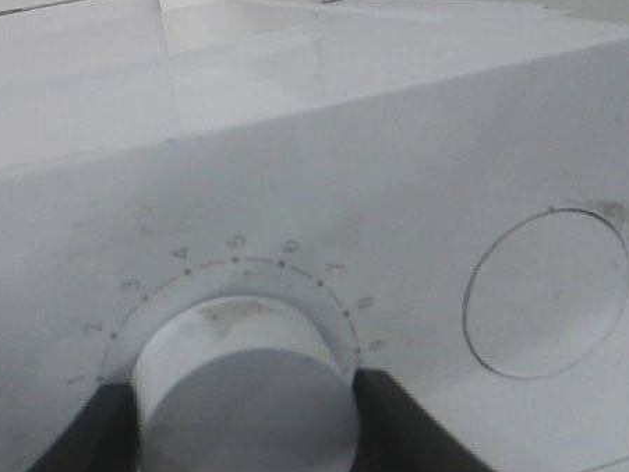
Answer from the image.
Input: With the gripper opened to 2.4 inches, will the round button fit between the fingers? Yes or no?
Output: yes
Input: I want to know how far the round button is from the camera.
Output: Somewhere near 5.3 inches.
